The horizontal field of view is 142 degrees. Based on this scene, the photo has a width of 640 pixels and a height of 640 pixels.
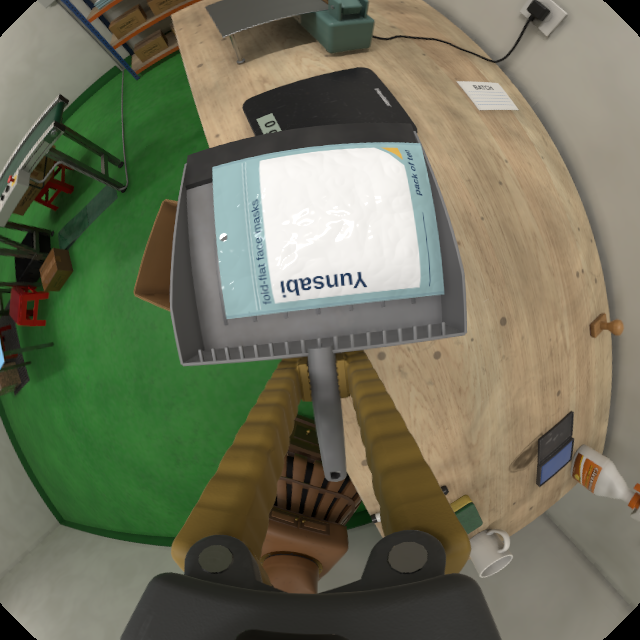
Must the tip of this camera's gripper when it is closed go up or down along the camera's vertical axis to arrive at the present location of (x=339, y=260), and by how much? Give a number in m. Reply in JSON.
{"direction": "up", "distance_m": 0.090}

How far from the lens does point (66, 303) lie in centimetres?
124.7

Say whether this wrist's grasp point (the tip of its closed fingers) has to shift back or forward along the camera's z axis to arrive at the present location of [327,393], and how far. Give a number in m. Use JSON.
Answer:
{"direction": "back", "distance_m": 0.038}

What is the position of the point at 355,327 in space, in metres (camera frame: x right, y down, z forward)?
(0.033, 0.007, 0.236)

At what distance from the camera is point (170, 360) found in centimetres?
125.5

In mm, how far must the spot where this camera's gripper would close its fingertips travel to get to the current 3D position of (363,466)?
212

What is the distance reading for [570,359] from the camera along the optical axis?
1.039ft

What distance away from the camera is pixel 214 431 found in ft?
4.20

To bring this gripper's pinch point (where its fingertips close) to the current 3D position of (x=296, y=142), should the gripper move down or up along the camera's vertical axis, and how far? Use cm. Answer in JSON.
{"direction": "up", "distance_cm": 21.5}

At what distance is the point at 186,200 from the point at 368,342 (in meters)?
0.22

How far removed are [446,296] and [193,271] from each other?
0.799 feet

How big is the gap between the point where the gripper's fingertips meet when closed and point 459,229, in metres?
0.27

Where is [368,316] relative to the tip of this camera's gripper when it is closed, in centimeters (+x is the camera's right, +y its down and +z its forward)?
(4.1, -4.6, 0.4)

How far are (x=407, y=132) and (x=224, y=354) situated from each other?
28.3cm

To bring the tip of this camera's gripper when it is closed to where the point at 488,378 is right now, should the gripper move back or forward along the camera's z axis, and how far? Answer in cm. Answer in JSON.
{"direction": "forward", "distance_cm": 9.2}

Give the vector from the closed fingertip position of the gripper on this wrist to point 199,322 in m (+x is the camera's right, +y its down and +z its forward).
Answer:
(-0.125, -0.040, 0.009)

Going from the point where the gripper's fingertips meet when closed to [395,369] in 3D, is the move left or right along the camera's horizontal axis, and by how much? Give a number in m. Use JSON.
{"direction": "right", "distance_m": 0.095}

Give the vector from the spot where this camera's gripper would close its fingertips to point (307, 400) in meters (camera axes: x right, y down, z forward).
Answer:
(-0.014, 0.022, -0.032)

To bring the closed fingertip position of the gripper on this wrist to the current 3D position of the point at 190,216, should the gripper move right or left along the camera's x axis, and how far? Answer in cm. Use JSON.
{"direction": "left", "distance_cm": 13.4}

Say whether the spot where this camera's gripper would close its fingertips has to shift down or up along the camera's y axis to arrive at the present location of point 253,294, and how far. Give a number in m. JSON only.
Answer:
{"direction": "up", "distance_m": 0.065}
